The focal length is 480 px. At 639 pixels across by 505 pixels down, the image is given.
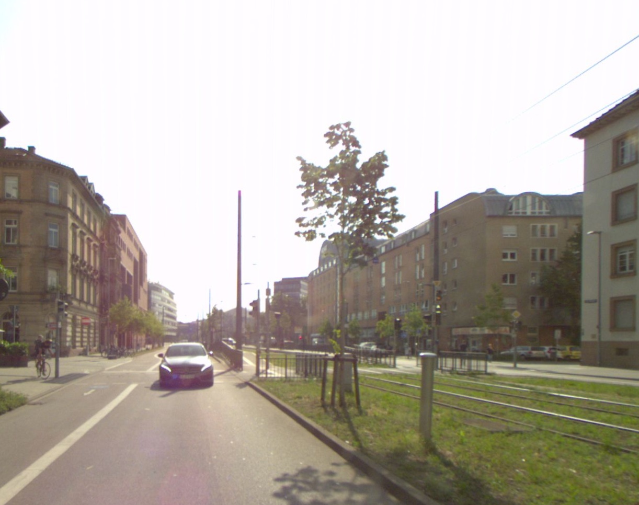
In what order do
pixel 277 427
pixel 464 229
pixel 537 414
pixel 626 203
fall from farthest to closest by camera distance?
pixel 464 229 → pixel 626 203 → pixel 537 414 → pixel 277 427

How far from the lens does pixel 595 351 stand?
3503cm

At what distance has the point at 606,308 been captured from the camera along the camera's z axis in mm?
34780

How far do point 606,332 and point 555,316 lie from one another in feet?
89.1

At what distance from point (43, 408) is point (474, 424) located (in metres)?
9.75

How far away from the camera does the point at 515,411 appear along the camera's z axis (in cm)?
1254

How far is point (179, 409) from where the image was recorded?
34.1ft

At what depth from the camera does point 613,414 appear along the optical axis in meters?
12.7

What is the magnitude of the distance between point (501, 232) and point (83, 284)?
46560 millimetres

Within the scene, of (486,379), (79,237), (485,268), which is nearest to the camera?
(486,379)

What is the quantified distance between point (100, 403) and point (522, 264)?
191 feet

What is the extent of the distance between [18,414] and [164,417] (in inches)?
141

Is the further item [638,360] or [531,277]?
[531,277]

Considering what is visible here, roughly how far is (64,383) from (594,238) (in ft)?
110

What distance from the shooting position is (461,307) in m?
66.1

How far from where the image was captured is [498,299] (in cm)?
6149

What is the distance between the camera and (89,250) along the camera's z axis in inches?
1742

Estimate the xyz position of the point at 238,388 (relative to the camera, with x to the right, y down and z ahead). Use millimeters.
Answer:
(-2708, 4394, 15152)

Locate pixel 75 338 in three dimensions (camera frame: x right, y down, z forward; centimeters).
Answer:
(-2198, 723, 3840)

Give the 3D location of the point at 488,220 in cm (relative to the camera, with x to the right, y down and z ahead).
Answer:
(1740, -297, 6288)

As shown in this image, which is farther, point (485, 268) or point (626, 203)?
point (485, 268)

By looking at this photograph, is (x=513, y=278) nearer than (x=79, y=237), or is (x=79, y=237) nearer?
(x=79, y=237)

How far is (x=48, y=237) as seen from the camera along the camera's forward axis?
115 ft
